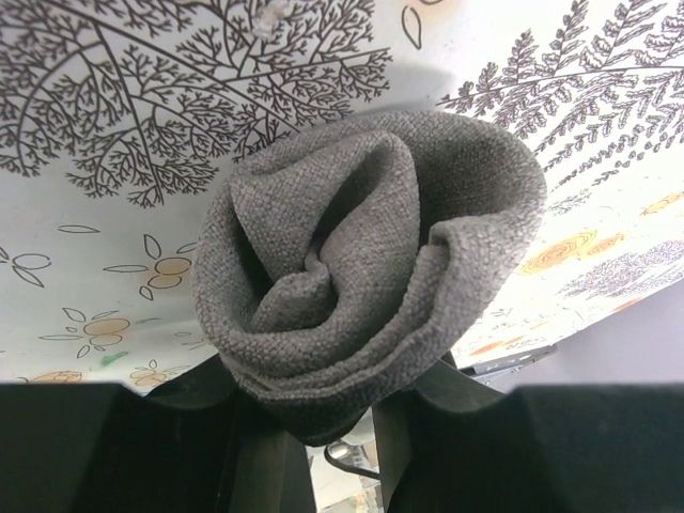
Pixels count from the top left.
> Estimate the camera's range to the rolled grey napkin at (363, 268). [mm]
77
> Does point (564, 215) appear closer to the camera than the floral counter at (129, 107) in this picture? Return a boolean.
False
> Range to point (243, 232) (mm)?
85
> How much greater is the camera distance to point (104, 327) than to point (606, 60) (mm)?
29
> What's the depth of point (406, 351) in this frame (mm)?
70
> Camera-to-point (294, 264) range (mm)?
85
